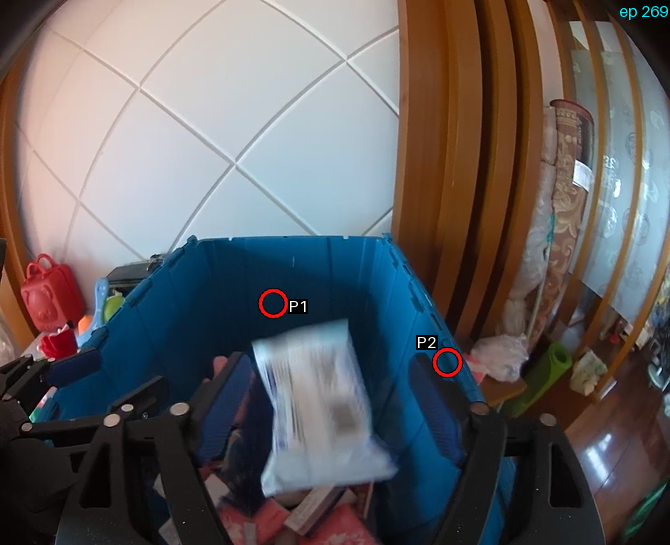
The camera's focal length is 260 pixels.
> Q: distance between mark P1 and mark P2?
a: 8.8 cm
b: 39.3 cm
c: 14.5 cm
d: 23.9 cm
b
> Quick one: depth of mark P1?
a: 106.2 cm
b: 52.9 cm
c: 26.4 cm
b
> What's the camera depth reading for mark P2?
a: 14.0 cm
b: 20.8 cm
b
